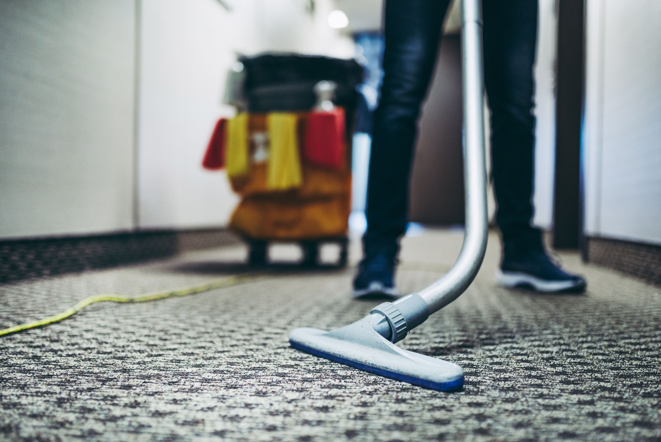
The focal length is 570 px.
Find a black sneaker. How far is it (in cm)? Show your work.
Pixel: (538, 274)
Endpoints: (500, 266), (586, 283)
Size in the image = sqrt((586 - 500)^2 + (283 - 266)^2) = 88 px
Physical size ≈ 24.0 cm
Depth = focal length * physical size / size in the image = 570 * 24.0 / 88 = 155.5 cm
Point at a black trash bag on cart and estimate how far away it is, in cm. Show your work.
Pixel: (297, 81)
Endpoints: (244, 82), (362, 79)
Size in the image = sqrt((362 - 244)^2 + (82 - 79)^2) = 118 px
Physical size ≈ 45.3 cm
Depth = focal length * physical size / size in the image = 570 * 45.3 / 118 = 218.8 cm
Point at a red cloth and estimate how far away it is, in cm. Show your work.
Pixel: (325, 138)
Endpoints: (325, 111), (325, 166)
Size in the image = 166 - 111 = 55 px
Physical size ≈ 19.0 cm
Depth = focal length * physical size / size in the image = 570 * 19.0 / 55 = 196.9 cm
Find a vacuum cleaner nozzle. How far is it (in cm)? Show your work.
Pixel: (378, 355)
Endpoints: (293, 330), (462, 380)
Size in the image = sqrt((462 - 293)^2 + (380 - 330)^2) = 176 px
Physical size ≈ 29.3 cm
Depth = focal length * physical size / size in the image = 570 * 29.3 / 176 = 94.9 cm
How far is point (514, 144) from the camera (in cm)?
160.5
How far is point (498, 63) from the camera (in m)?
1.56
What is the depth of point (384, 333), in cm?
96.9
